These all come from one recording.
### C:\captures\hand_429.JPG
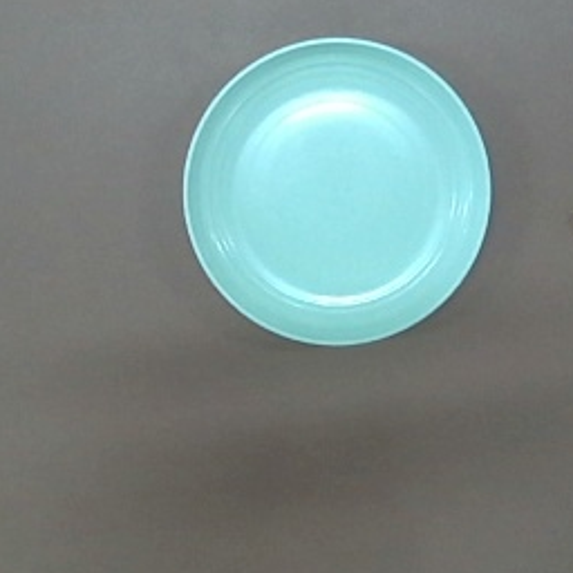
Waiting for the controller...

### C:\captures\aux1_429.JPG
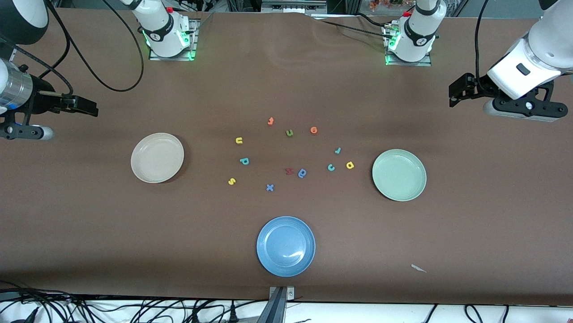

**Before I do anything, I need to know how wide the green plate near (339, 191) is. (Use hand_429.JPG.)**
roughly 19.8 centimeters

